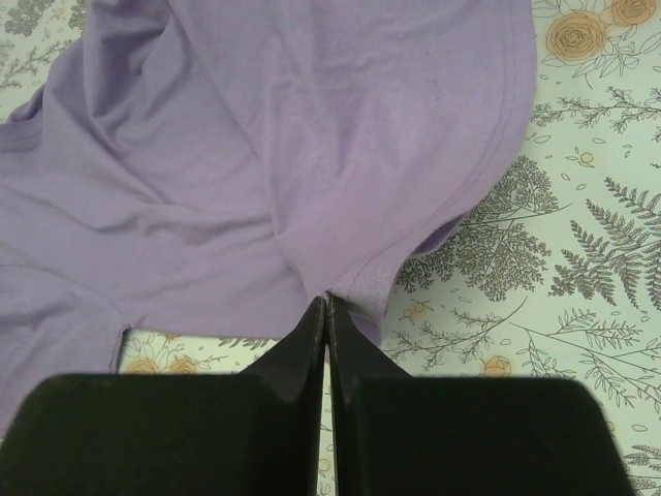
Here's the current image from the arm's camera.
Guess how far the surface at (262, 248) is from the lens.
Answer:
33.7 cm.
I want to know how far the surface at (102, 48) is from the camera.
Answer:
35.7 cm.
dist the surface at (106, 361) to the surface at (245, 76)?
Answer:
27.7 cm.
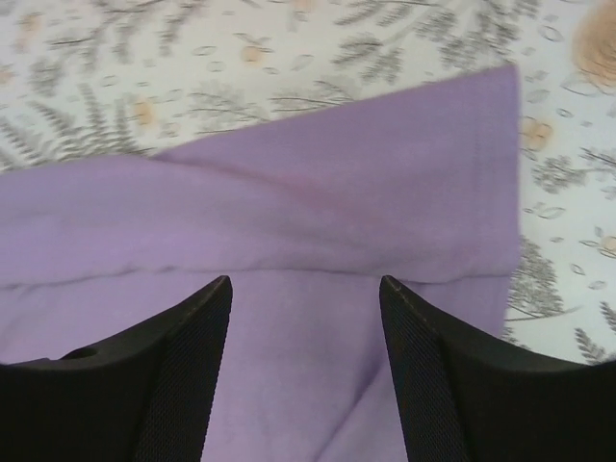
Guess how far the surface at (22, 228) is from the lens.
Answer:
25.2 cm.
I want to know how far the surface at (89, 217) is from the camera.
Answer:
24.9 cm.
dist the surface at (135, 413) to the surface at (264, 66)?
Answer:
18.8 cm.
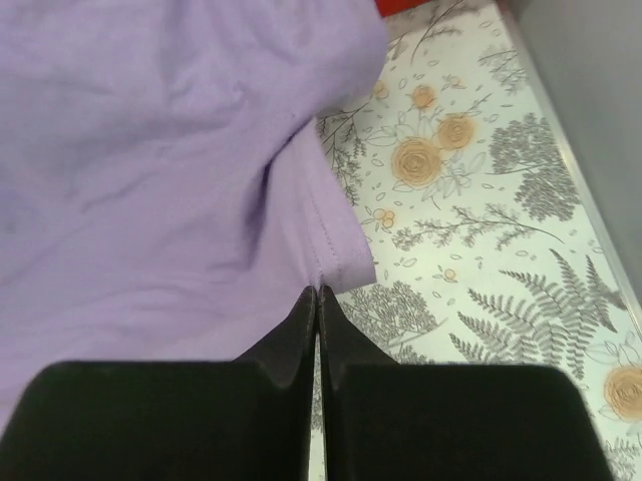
Guess how far the surface at (608, 46) is from the lens.
Answer:
28.1 cm.
I want to know how far the surface at (480, 138) is from the camera.
Answer:
31.7 cm.
dist the surface at (387, 154) to the surface at (466, 210)?
Answer:
7.7 cm.
